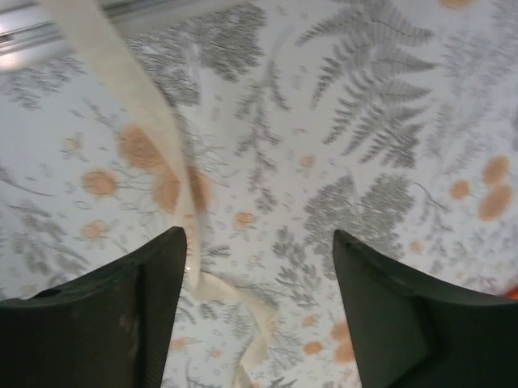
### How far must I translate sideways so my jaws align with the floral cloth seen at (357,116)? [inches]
2.9 inches right, roughly.

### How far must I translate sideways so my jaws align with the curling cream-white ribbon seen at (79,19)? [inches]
3.9 inches left, roughly.

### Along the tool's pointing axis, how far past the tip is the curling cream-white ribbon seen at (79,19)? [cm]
10.0 centimetres in the pointing direction.

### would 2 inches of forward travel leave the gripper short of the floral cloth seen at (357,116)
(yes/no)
yes

